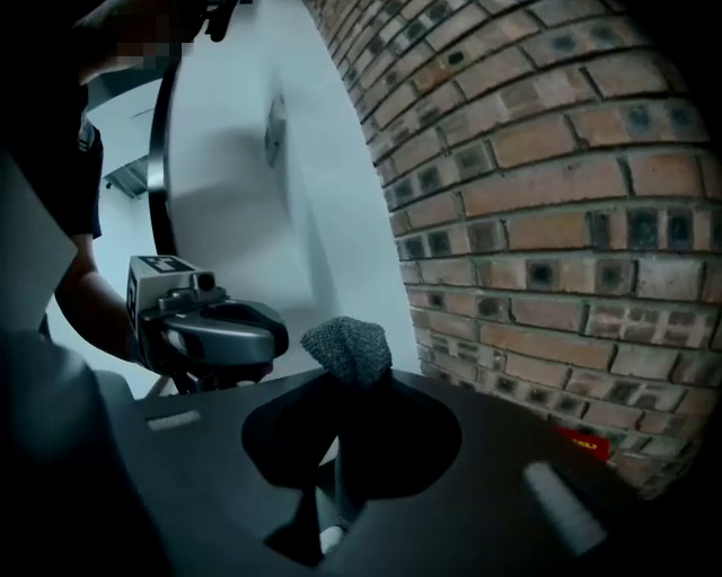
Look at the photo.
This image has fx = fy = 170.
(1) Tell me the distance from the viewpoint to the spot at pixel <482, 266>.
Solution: The camera is 24.9 cm from the spot at pixel <482, 266>.
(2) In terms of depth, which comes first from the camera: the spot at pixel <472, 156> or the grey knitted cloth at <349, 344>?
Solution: The grey knitted cloth at <349, 344> is closer to the camera.
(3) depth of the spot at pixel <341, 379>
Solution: 8.6 cm, roughly.
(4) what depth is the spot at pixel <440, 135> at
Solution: 21.5 cm from the camera.
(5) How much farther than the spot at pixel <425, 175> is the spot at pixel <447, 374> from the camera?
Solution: 12.3 cm.
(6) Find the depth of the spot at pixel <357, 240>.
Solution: Around 37.2 cm.
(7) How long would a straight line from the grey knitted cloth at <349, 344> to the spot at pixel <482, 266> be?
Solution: My estimate is 27.2 cm.
